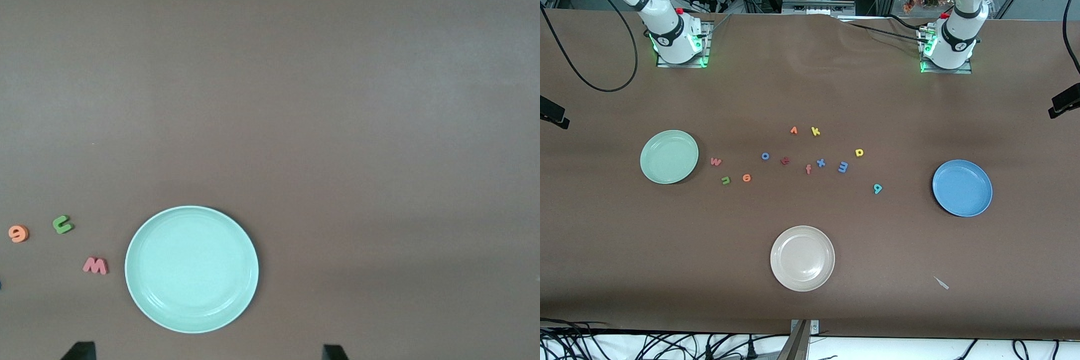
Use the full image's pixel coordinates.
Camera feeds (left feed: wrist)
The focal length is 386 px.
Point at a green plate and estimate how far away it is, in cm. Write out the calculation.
Location: (193, 268)
Edges: (124, 270), (259, 270)
Size in pixels = 259 - 124 = 135 px
Physical size: about 20.1 cm
Depth = focal length * physical size / size in pixels = 386 * 20.1 / 135 = 57.5 cm
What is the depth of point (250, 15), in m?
0.529
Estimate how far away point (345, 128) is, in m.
0.554
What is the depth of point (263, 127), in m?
0.556
